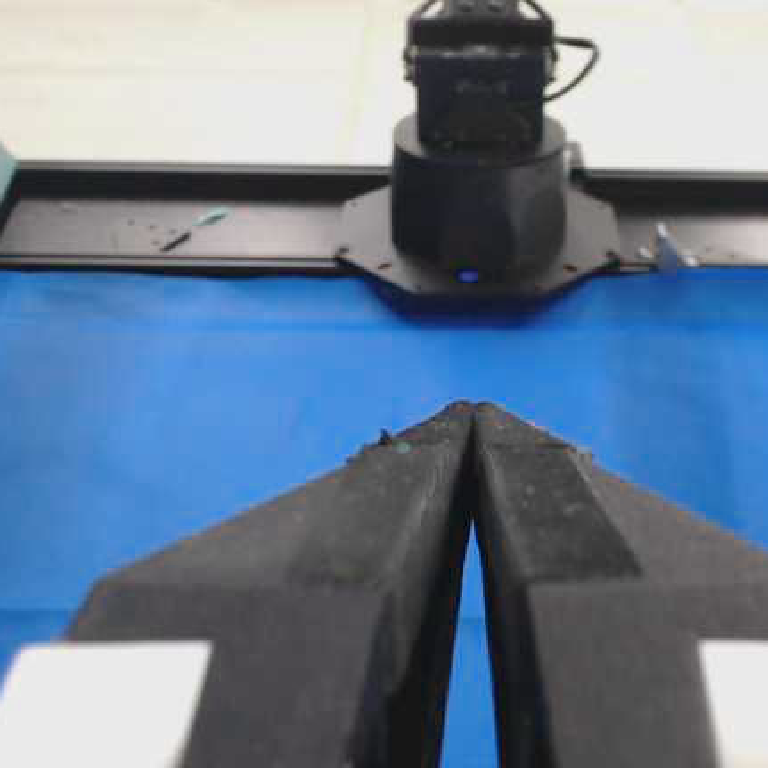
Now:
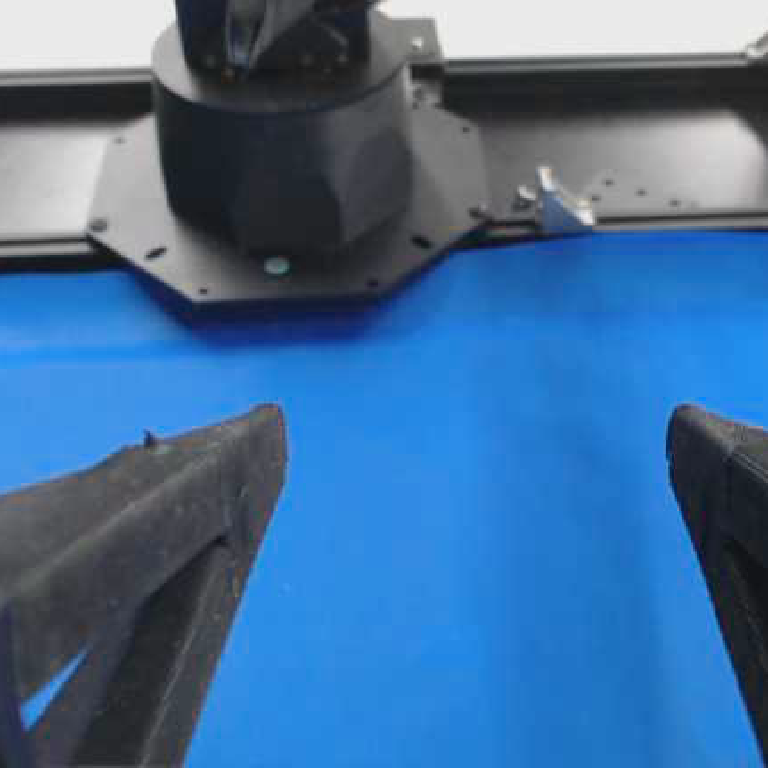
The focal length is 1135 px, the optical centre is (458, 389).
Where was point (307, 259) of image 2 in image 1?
[489, 272]
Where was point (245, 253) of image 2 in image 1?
[446, 268]
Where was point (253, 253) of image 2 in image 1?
[452, 268]
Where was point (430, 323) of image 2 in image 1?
[574, 322]
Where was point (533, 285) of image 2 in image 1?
[650, 302]
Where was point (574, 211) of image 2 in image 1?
[683, 256]
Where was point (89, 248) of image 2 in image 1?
[336, 264]
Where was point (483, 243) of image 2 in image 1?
[614, 273]
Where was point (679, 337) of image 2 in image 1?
[756, 340]
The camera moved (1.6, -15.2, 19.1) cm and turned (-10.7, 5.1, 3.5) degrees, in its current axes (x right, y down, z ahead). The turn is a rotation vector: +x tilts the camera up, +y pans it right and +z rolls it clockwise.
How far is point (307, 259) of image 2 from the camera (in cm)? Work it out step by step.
In image 1: (489, 272)
Lens distortion: small
With the camera's turn undone = (489, 272) rotated by (10.7, -5.1, -3.5) degrees = (373, 52)
Disparity in y = 52 - 259 = -207 px
Pixels from centre = 52 - 389 = -337 px
Depth = (focal length * move down - pixels from centre * move ahead) / disparity = (1135 * (-15.2) - (-337) * 19.1) / (-207) = (-17252 - (-6436.7)) / (-207) = -10815.3 / (-207) = 52.2 cm
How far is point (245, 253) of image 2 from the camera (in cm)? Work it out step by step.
In image 1: (446, 268)
Lens distortion: small
With the camera's turn undone = (446, 268) rotated by (10.7, -5.1, -3.5) degrees = (328, 50)
Disparity in y = 50 - 253 = -203 px
Pixels from centre = 50 - 389 = -339 px
Depth = (focal length * move down - pixels from centre * move ahead) / disparity = (1135 * (-15.2) - (-339) * 19.1) / (-203) = (-17252 - (-6474.9)) / (-203) = -10777.1 / (-203) = 53.1 cm
